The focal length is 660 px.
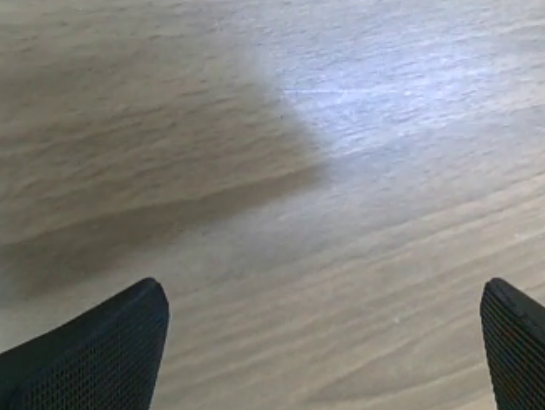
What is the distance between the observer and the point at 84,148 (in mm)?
152

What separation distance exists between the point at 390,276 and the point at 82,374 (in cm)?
11.3

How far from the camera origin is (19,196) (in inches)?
5.96

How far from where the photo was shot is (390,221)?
0.19m

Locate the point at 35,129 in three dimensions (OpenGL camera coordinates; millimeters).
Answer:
(-50, 16, -147)

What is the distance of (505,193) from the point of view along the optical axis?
20.1 cm

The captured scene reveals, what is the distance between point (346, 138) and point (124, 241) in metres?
0.06

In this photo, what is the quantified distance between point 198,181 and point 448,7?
79mm

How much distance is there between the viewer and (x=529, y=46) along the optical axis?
181mm

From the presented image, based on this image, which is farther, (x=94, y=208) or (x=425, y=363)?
(x=425, y=363)

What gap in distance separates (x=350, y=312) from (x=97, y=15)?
0.11 m

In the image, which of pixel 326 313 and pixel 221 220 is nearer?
pixel 221 220

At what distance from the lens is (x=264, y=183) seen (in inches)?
6.73

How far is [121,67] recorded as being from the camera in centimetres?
14.8

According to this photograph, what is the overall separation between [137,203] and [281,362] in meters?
0.07

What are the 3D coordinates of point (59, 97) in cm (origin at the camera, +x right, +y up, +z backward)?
(-4.5, 2.3, -14.6)

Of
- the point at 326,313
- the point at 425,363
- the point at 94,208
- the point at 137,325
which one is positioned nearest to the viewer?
the point at 137,325

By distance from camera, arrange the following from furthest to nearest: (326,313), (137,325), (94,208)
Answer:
(326,313) → (94,208) → (137,325)

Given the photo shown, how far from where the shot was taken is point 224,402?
0.20m

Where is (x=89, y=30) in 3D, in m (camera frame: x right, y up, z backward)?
(-0.038, 0.036, -0.142)

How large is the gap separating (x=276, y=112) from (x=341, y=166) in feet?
0.08

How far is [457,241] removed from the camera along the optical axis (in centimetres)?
20.2
